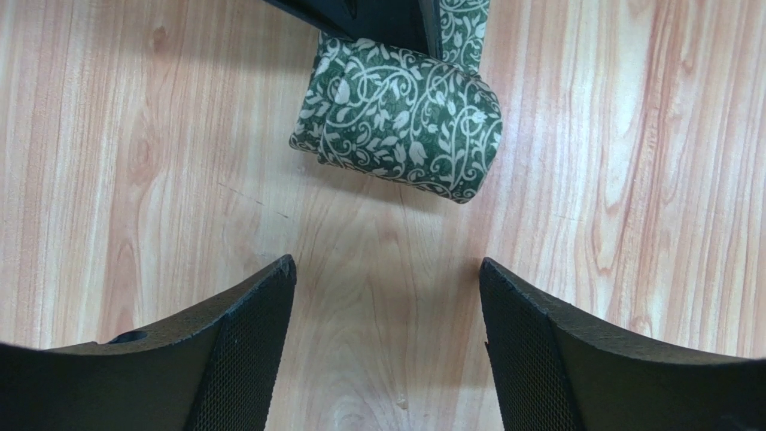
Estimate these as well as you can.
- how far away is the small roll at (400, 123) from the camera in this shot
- 0.111 meters
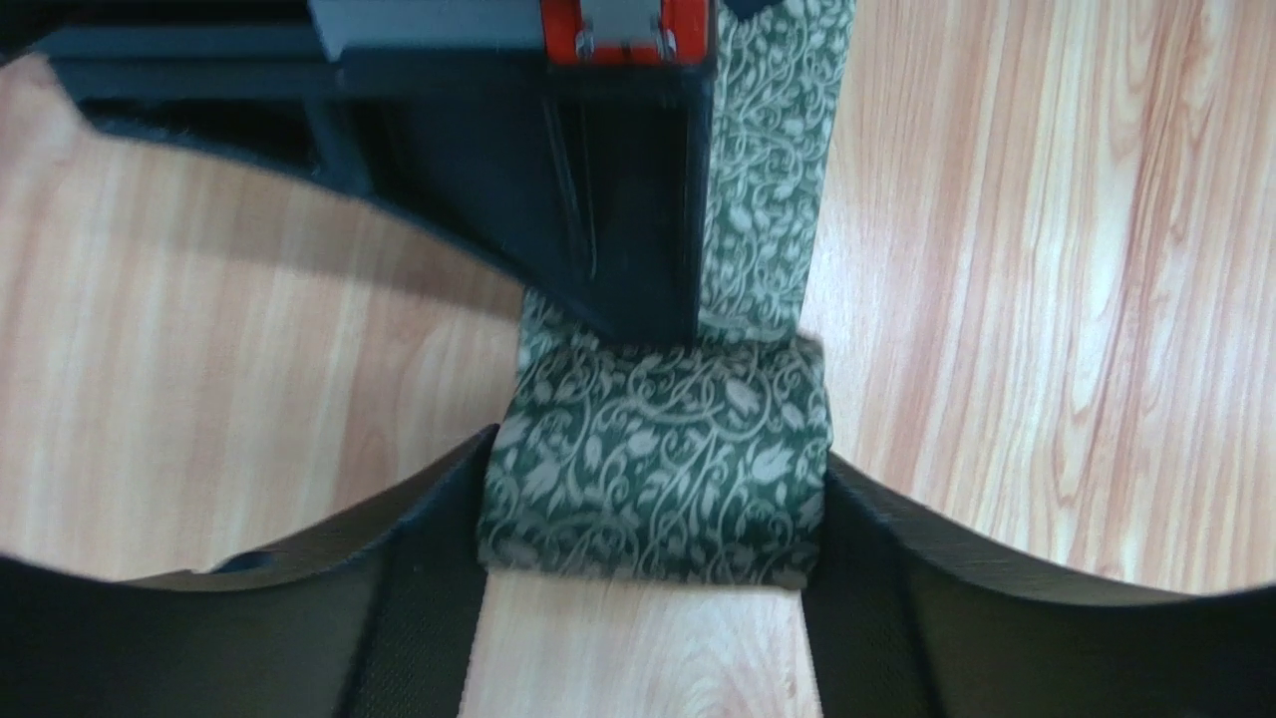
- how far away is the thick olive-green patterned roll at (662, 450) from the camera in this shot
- 0.120 meters
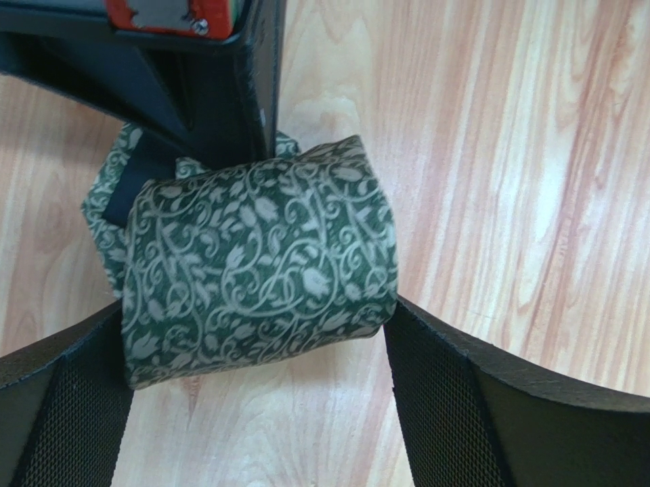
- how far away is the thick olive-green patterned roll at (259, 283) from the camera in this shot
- 0.104 meters
